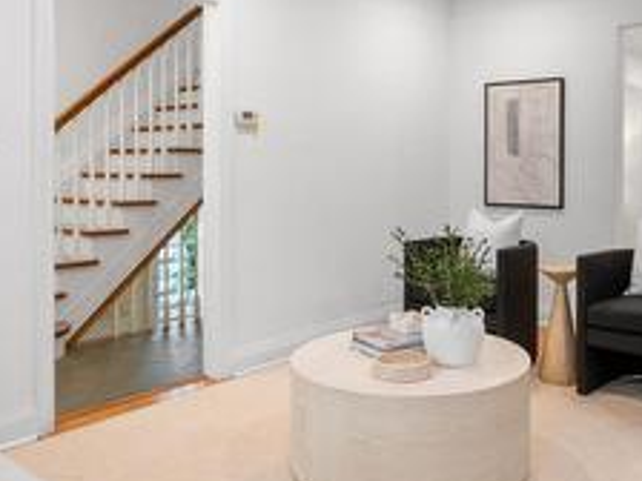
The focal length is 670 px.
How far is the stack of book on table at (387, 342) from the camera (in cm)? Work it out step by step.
Opposite edges: (351, 343), (421, 334)
Real size ≈ 26.6 cm
Size in pixels = sqrt((421 - 351)^2 + (343 - 334)^2) = 71 px
Depth = focal length * real size / size in pixels = 670 * 26.6 / 71 = 251.0 cm
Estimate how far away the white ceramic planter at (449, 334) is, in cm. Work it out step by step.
Opposite edges: (421, 332), (485, 332)
Real size ≈ 23.6 cm
Size in pixels = 485 - 421 = 64 px
Depth = focal length * real size / size in pixels = 670 * 23.6 / 64 = 247.1 cm
